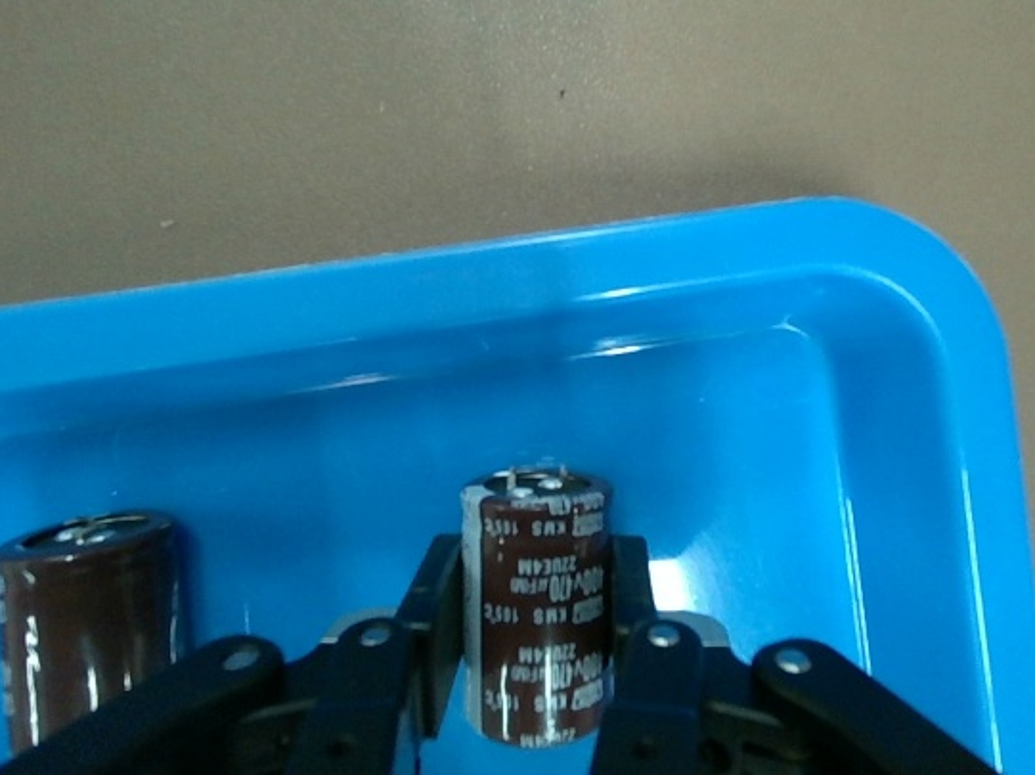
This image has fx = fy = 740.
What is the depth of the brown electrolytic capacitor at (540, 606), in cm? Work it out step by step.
Physical size ≈ 2.7 cm
Edges: (465, 608), (608, 606)
Apparent size = √((608 - 465)² + (608 - 606)²) = 143 px
Depth = focal length · physical size / apparent size = 740 · 2.7 / 143 = 14.0 cm
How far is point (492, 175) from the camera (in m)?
0.16
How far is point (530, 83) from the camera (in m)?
0.16
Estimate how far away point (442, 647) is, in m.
0.13
